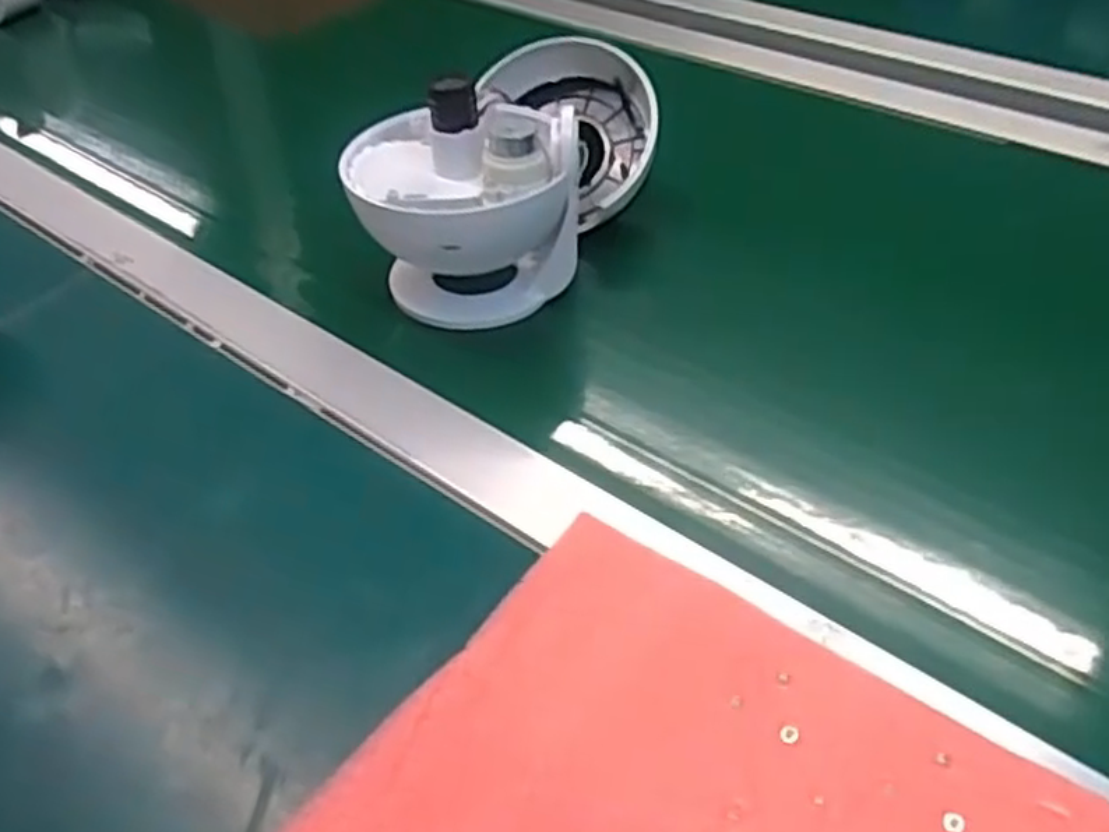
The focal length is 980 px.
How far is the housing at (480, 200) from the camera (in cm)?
54.5
